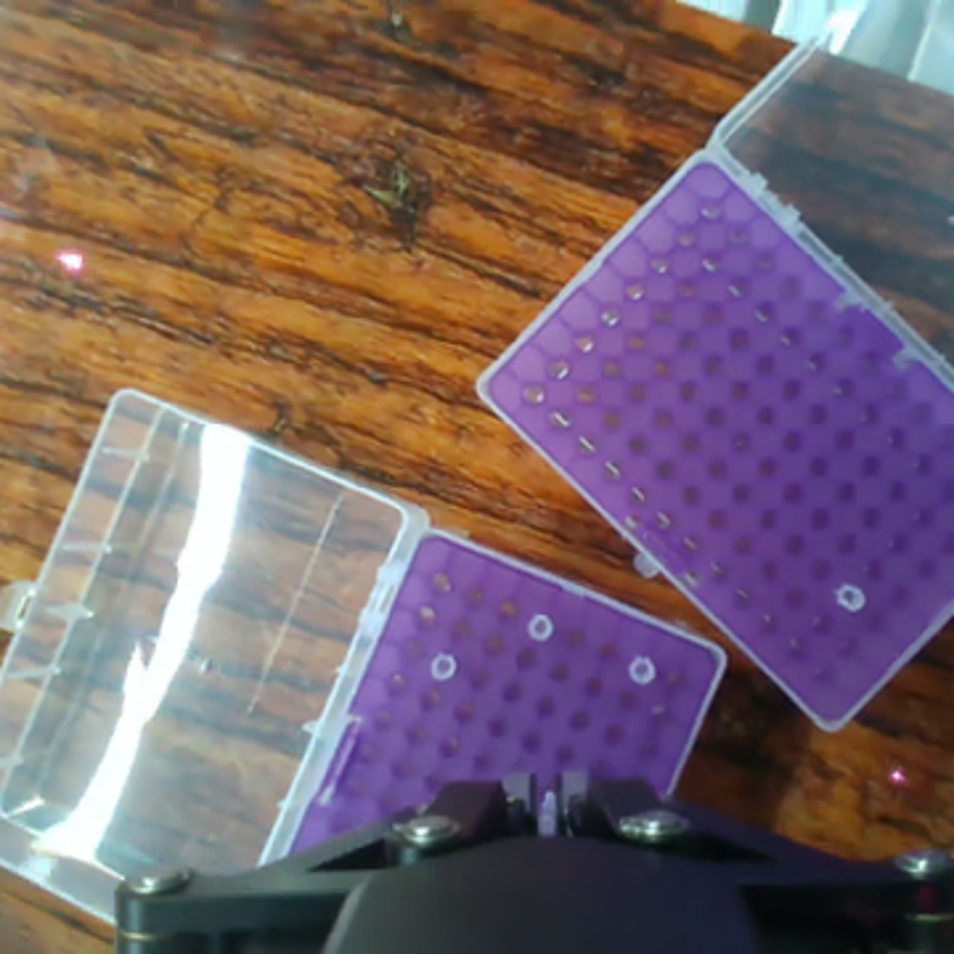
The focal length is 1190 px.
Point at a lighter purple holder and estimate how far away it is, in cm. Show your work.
Position in the image: (745, 414)
Edge pixels: (592, 264), (952, 613)
Size in pixels = sqrt((952 - 592)^2 + (613 - 264)^2) = 501 px
Physical size ≈ 12.1 cm
Depth = focal length * physical size / size in pixels = 1190 * 12.1 / 501 = 28.7 cm
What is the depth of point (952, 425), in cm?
29.0
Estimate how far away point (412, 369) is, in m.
0.33
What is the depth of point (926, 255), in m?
0.33
